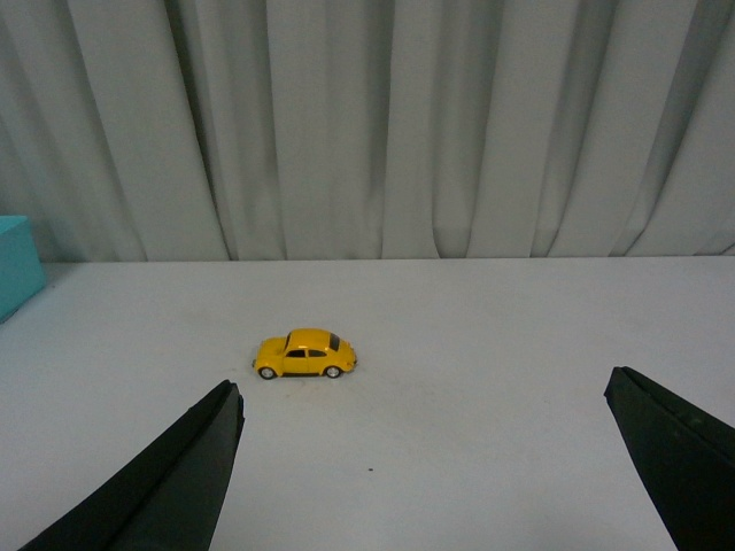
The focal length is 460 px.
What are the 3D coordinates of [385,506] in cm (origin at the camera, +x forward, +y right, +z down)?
(35.5, 1.4, 17.6)

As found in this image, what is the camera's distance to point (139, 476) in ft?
0.244

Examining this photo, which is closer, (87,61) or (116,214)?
(87,61)

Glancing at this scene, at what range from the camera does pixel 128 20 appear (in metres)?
0.499

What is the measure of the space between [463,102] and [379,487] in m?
0.453

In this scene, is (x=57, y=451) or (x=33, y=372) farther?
(x=33, y=372)

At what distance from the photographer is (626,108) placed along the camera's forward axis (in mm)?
555

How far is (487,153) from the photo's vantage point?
1.925 feet

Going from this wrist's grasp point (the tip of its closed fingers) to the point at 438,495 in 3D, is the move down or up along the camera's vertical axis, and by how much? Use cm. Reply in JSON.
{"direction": "down", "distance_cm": 14.9}

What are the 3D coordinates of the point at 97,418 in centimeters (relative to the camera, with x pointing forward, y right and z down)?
(43.7, -26.1, 13.3)

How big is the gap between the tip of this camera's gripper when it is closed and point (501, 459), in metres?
0.337

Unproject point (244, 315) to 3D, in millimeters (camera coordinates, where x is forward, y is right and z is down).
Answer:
(589, -159, 44)

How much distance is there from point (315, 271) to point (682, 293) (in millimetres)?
524

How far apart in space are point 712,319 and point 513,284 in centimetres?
24.6

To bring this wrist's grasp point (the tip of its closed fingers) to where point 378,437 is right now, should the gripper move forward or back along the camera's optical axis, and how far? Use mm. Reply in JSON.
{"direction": "forward", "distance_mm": 313}

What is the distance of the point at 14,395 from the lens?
1.522 ft

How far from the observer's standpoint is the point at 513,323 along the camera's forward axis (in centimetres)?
57.1

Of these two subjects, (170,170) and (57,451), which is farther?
(170,170)

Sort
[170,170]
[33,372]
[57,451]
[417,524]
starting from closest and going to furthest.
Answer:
[417,524] < [57,451] < [33,372] < [170,170]

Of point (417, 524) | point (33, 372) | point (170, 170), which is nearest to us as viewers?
point (417, 524)

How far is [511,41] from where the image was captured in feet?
1.700

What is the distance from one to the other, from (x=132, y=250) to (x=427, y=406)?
1.637ft

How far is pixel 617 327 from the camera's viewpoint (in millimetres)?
561

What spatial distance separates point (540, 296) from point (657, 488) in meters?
0.572

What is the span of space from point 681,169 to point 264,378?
591 mm

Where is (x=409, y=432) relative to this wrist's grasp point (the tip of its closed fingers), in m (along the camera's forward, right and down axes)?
(0.318, 0.030, 0.116)

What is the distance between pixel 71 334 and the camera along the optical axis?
1.818 feet
